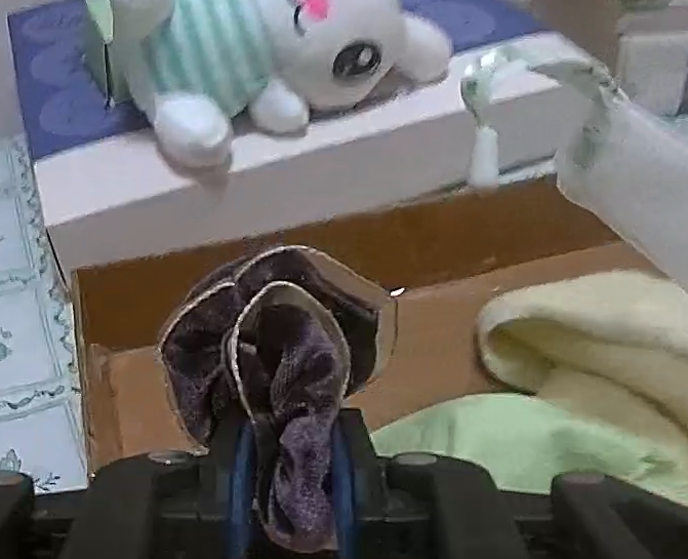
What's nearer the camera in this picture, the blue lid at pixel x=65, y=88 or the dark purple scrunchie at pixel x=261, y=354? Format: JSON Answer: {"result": "dark purple scrunchie"}
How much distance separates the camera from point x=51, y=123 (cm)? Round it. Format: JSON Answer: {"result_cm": 42}
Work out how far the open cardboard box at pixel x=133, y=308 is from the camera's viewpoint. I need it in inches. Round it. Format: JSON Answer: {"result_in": 14}
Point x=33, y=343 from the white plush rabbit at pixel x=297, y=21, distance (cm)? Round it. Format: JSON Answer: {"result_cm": 22}
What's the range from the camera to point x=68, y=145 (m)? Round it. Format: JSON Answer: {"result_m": 0.41}
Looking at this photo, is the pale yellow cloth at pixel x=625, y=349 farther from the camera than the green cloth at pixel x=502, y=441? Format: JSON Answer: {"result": true}
